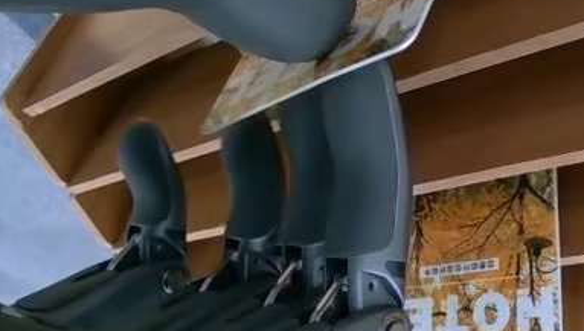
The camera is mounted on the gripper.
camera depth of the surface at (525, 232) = 16 cm
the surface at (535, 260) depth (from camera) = 15 cm
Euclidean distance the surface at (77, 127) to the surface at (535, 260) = 16 cm
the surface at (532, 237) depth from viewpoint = 15 cm
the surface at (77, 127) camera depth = 24 cm
